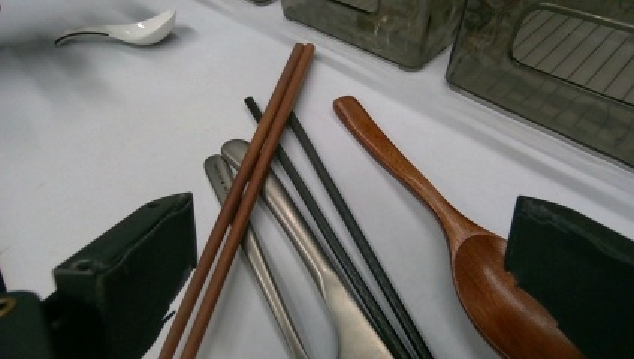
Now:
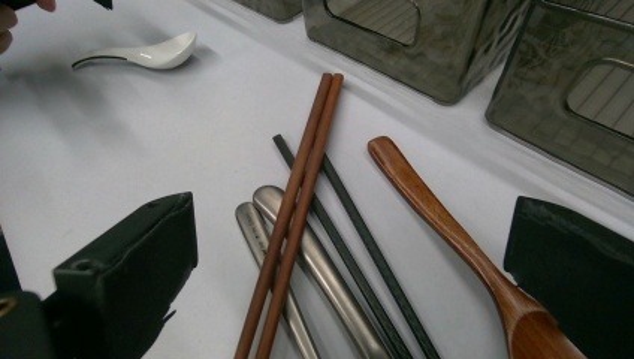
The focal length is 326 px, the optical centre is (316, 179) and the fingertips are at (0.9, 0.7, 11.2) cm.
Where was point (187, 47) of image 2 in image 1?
[166, 22]
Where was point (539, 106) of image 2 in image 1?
[490, 64]
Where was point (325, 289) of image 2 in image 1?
[282, 223]
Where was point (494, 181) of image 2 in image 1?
[450, 133]
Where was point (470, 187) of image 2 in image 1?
[427, 138]
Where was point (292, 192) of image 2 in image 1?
[257, 142]
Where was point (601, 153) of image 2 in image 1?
[550, 104]
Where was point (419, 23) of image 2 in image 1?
out of view
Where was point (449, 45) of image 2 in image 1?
[409, 13]
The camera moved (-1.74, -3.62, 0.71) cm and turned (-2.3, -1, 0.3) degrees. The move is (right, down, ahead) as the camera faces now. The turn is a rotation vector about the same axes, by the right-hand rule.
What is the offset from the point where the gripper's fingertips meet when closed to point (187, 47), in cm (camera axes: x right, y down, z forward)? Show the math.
Match in image 1: (166, 22)
Lens distortion: small
Corrected for the turn = (166, 22) rotated by (2.3, 1, -0.3) degrees = (169, 8)
Shift in y = 8 − 47 = -39 px
Pixels from centre = 8 − 179 = -171 px
Depth = (focal length × move down − pixels from centre × move ahead) ÷ shift = (326 × (-3.62) − (-171) × 0.71) ÷ (-39) = (-1180.12 − (-121.41)) ÷ (-39) = -1058.71 ÷ (-39) = 27.1 cm
Right of the camera ≈ -10.9 cm
Down from the camera ≈ -11.1 cm
Offset = (right, down, depth) − fingertips = (-10.9, -11.1, 27.1) − (0.9, 0.7, 11.2) = (-11.8, -11.8, 15.9) cm
Between the fingers? no
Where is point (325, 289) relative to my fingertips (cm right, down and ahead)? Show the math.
Match in image 1: (282, 223)
Lens distortion: small
Corrected for the turn = (282, 223) rotated by (2.3, 1, -0.3) degrees = (288, 210)
Shift in y = 210 − 289 = -79 px
Pixels from centre = 210 − 179 = 31 px
Depth = (focal length × move down − pixels from centre × move ahead) ÷ shift = (326 × (-3.62) − 31 × 0.71) ÷ (-79) = (-1180.12 − 22.01) ÷ (-79) = -1202.13 ÷ (-79) = 15.2 cm
Right of the camera = (x − centre x) × depth ÷ focal length = (325 − 316) × 15.2 ÷ 326 = 0.4 cm
Down from the camera = (y − centre y) × depth ÷ focal length = (289 − 179) × 15.2 ÷ 326 = 5.1 cm
Offset = (right, down, depth) − fingertips = (0.4, 5.1, 15.2) − (0.9, 0.7, 11.2) = (-0.5, 4.4, 4.0) cm
Between the fingers? no
